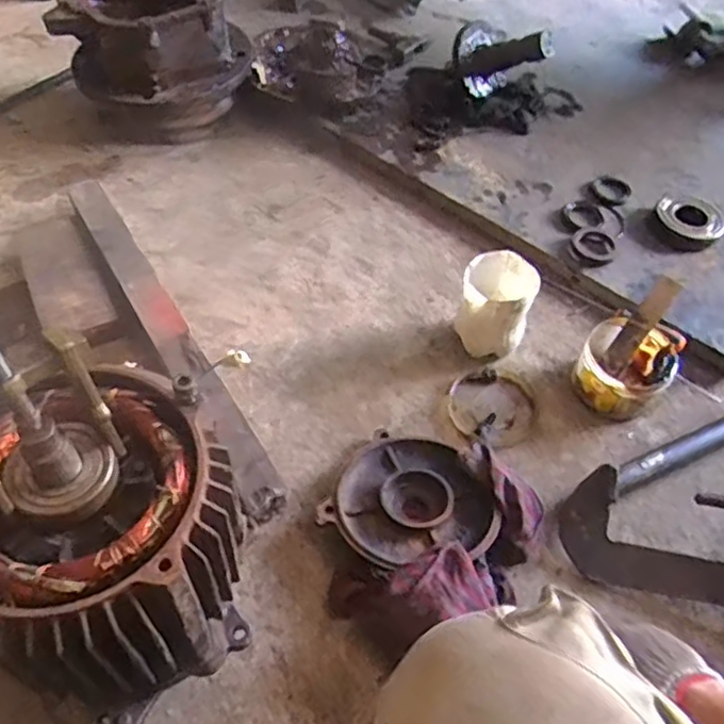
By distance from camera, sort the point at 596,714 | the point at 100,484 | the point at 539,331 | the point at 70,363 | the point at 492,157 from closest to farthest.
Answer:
the point at 596,714 → the point at 70,363 → the point at 100,484 → the point at 539,331 → the point at 492,157

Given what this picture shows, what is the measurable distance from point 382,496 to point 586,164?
0.743m

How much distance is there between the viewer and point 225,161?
1.199m

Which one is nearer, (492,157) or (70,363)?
(70,363)

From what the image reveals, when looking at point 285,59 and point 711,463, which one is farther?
point 285,59

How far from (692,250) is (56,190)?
99.7 cm

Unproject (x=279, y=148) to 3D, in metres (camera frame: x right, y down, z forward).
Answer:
(-0.147, -0.381, 1.219)

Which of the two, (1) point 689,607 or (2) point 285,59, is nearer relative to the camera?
(1) point 689,607

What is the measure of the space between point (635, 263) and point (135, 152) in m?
0.845

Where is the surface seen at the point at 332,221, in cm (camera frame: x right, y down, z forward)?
(-4.7, -22.5, 109.6)

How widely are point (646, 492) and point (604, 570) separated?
12.4cm

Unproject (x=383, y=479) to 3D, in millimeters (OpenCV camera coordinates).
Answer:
(25, 136, 789)

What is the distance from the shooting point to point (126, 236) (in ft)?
3.154

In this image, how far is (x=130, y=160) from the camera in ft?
3.839

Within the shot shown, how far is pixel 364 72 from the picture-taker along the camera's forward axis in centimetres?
124.0

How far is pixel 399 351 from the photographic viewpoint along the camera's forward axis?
943mm

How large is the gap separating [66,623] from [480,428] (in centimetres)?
55.4

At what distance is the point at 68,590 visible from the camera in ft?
1.419

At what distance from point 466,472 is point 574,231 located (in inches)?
18.57

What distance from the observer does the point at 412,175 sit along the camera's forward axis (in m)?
1.134

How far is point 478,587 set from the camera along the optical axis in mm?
683

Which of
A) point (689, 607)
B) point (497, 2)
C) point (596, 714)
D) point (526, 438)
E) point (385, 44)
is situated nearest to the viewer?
point (596, 714)

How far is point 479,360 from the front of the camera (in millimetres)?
942
